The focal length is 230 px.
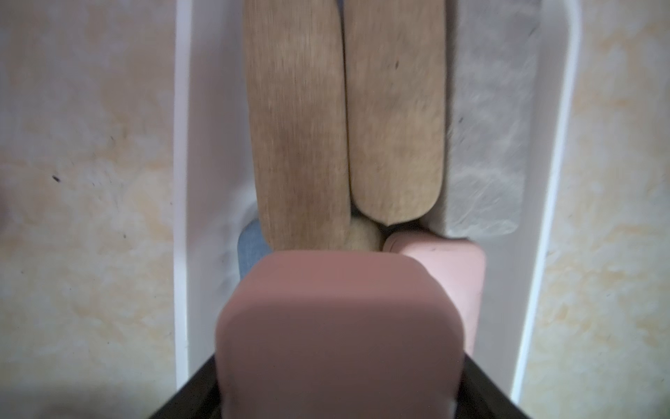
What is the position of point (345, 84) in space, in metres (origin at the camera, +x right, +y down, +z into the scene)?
(0.005, -0.069, 0.141)

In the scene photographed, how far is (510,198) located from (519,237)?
1.54 inches

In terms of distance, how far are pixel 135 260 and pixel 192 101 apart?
6.03 inches

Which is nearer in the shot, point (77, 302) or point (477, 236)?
point (477, 236)

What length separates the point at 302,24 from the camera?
0.420ft

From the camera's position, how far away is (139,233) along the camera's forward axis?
0.663 ft

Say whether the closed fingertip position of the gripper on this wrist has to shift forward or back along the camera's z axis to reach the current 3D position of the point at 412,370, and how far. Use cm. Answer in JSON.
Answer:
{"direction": "back", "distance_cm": 3.4}

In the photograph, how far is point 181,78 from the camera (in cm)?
12.9

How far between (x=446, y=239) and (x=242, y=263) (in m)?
0.15

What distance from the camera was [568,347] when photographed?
0.28 m

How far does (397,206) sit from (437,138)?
1.73 inches

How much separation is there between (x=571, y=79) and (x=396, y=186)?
0.14 m

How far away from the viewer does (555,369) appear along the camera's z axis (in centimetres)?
27.8

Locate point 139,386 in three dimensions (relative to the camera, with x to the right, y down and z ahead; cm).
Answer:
(-18.5, 15.6, 21.9)

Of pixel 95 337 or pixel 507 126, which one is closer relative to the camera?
pixel 507 126

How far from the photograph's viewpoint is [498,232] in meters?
0.17

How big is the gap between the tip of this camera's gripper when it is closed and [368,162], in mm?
90

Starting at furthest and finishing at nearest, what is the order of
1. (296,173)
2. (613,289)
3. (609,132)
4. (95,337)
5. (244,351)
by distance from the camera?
1. (613,289)
2. (609,132)
3. (95,337)
4. (296,173)
5. (244,351)

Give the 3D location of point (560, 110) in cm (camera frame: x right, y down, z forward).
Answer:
(15.1, -6.2, 15.9)

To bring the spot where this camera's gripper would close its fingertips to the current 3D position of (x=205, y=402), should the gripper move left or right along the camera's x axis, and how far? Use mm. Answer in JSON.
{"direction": "left", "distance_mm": 37}

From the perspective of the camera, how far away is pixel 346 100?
5.57 inches

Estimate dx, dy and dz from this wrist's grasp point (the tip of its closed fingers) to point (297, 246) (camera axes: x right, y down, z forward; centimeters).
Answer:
(-2.6, -2.7, 5.5)

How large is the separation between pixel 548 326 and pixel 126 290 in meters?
0.44

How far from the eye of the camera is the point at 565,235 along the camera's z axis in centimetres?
25.7

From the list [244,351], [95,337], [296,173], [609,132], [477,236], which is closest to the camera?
[244,351]

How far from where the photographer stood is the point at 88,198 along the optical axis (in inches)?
7.62

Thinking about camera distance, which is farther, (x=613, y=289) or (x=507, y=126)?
(x=613, y=289)
